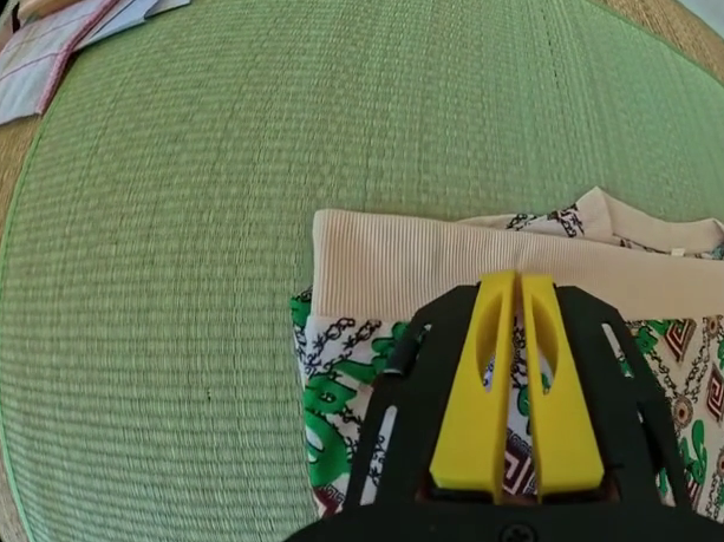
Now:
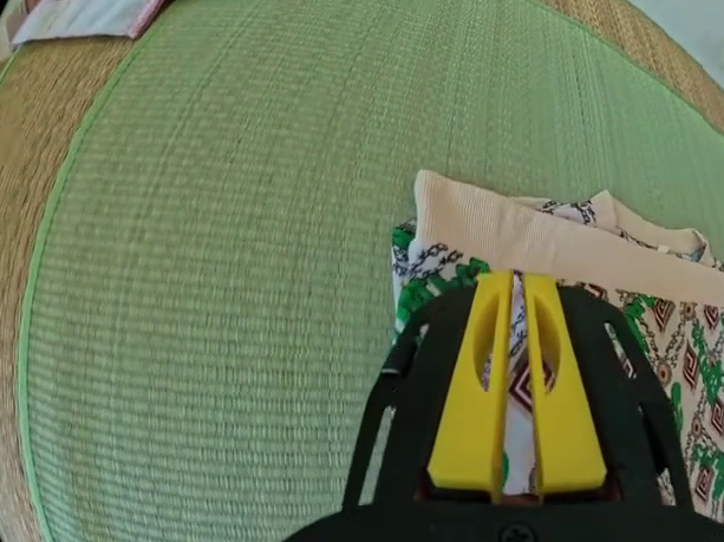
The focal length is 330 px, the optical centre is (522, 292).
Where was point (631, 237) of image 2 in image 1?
[635, 244]
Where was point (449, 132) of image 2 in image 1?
[367, 142]
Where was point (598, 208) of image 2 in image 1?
[586, 213]
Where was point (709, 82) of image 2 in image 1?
[711, 36]
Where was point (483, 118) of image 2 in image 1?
[416, 112]
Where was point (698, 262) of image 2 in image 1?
[722, 260]
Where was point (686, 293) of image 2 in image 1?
[711, 305]
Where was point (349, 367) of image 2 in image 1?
[277, 472]
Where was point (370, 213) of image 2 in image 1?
[268, 276]
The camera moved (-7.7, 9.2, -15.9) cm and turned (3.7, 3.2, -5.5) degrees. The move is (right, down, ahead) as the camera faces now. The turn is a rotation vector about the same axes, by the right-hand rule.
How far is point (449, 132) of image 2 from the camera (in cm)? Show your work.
In image 1: (367, 142)
Lens distortion: too large to triangulate
Depth: about 54.4 cm
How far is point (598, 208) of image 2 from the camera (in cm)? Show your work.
In image 1: (586, 213)
Lens distortion: small
Corrected for the turn = (586, 213) rotated by (-3.7, -3.2, 5.5) degrees = (572, 241)
Disparity in y = 241 - 208 = 33 px
Pixels from centre = 241 - 292 = -51 px
Depth = (focal length * move down - pixels from centre * move ahead) / disparity = (330 * 9.2 - (-51) * (-15.9)) / 33 = (3036 - 810.9) / 33 = 2225.1 / 33 = 67.4 cm
